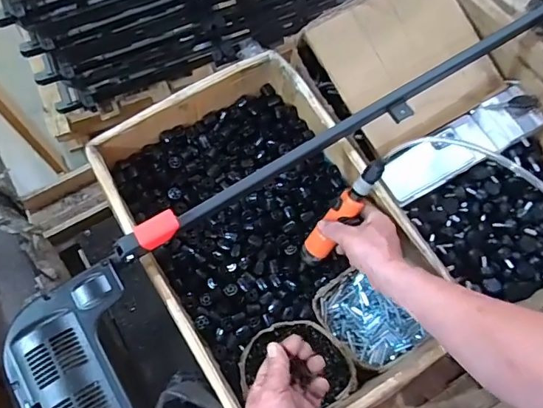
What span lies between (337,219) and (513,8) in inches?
20.88

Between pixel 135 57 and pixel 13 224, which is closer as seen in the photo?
pixel 13 224

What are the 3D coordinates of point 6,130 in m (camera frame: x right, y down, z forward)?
(-0.629, -0.174, 1.068)

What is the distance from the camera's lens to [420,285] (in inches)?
22.01

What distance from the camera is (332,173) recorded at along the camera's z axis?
0.791 m

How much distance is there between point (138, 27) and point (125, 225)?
1013mm

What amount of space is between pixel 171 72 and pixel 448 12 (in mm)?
1030

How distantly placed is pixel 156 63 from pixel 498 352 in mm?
1420

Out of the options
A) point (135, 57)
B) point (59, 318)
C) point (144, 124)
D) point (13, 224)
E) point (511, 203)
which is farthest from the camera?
point (135, 57)

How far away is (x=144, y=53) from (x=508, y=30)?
1124mm

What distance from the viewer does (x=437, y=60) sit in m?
0.804

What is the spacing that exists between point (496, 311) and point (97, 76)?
4.536 feet

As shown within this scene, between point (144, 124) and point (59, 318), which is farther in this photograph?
point (144, 124)

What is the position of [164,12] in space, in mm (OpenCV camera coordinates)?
(-339, -604, 1474)

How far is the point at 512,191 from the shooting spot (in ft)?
2.692

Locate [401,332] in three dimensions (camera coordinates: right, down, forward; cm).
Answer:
(19.4, 19.4, 71.1)

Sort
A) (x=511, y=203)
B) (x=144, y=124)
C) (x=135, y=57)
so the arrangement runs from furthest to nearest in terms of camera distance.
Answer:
(x=135, y=57) → (x=511, y=203) → (x=144, y=124)

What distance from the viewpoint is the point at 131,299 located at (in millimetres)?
819

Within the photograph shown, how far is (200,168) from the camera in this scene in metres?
0.781

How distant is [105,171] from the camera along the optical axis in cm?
67.1

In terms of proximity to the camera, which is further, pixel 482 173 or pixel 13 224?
pixel 482 173

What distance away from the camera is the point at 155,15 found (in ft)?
4.785

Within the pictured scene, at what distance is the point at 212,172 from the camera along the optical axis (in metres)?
0.774
